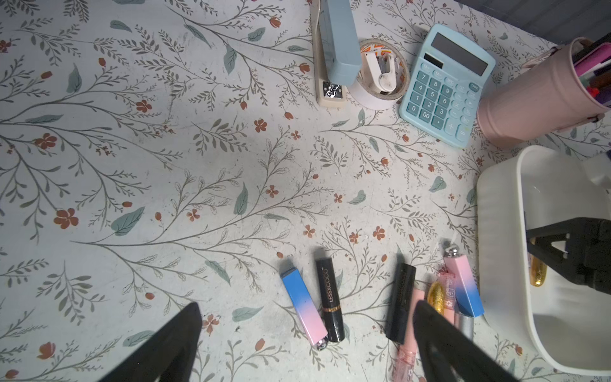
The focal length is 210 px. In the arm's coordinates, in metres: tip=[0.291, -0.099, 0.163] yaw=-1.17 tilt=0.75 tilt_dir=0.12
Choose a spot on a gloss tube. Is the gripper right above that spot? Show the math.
Gloss tube: at (306, 311)
Spot straight below the gripper: (271, 275)
Error right in the image ~ 0.035 m
Error up in the image ~ -0.031 m
Image right, in the arm's axes = (cos(yaw), sin(yaw)) = (cos(-1.17), sin(-1.17)) = (0.390, -0.921)
Image up, in the arm's axes = (-sin(yaw), cos(yaw)) = (0.921, 0.390)
Move = error right * image right + error up * image up = 0.035 * (0.390, -0.921) + (-0.031) * (0.921, 0.390) = (-0.015, -0.044) m
Goal = tip + move = (0.291, -0.099) + (-0.015, -0.044) = (0.276, -0.143) m
Length of the move = sqrt((-0.015)**2 + (-0.044)**2) = 0.046 m
Lined up (within 0.02 m)? 0.046 >= 0.02, so no
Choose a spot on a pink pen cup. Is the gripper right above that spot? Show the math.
Pink pen cup: at (544, 102)
Spot straight below the gripper: (271, 275)
Error right in the image ~ 0.336 m
Error up in the image ~ 0.198 m
Image right, in the arm's axes = (cos(yaw), sin(yaw)) = (cos(-1.17), sin(-1.17)) = (0.390, -0.921)
Image up, in the arm's axes = (-sin(yaw), cos(yaw)) = (0.921, 0.390)
Move = error right * image right + error up * image up = 0.336 * (0.390, -0.921) + 0.198 * (0.921, 0.390) = (0.313, -0.232) m
Goal = tip + move = (0.291, -0.099) + (0.313, -0.232) = (0.604, -0.331) m
Length of the move = sqrt(0.313**2 + (-0.232)**2) = 0.390 m
Lined up (within 0.02 m)? 0.390 >= 0.02, so no
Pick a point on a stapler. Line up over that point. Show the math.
Stapler: at (336, 49)
Spot straight below the gripper: (271, 275)
Error right in the image ~ 0.056 m
Error up in the image ~ 0.225 m
Image right, in the arm's axes = (cos(yaw), sin(yaw)) = (cos(-1.17), sin(-1.17)) = (0.390, -0.921)
Image up, in the arm's axes = (-sin(yaw), cos(yaw)) = (0.921, 0.390)
Move = error right * image right + error up * image up = 0.056 * (0.390, -0.921) + 0.225 * (0.921, 0.390) = (0.229, 0.036) m
Goal = tip + move = (0.291, -0.099) + (0.229, 0.036) = (0.520, -0.063) m
Length of the move = sqrt(0.229**2 + 0.036**2) = 0.232 m
Lined up to begin with (within 0.02 m)? 0.232 >= 0.02, so no
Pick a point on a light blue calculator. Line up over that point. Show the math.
Light blue calculator: at (452, 67)
Spot straight below the gripper: (271, 275)
Error right in the image ~ 0.263 m
Error up in the image ~ 0.279 m
Image right, in the arm's axes = (cos(yaw), sin(yaw)) = (cos(-1.17), sin(-1.17)) = (0.390, -0.921)
Image up, in the arm's axes = (-sin(yaw), cos(yaw)) = (0.921, 0.390)
Move = error right * image right + error up * image up = 0.263 * (0.390, -0.921) + 0.279 * (0.921, 0.390) = (0.360, -0.133) m
Goal = tip + move = (0.291, -0.099) + (0.360, -0.133) = (0.651, -0.232) m
Length of the move = sqrt(0.360**2 + (-0.133)**2) = 0.384 m
Lined up to begin with (within 0.02 m)? 0.384 >= 0.02, so no
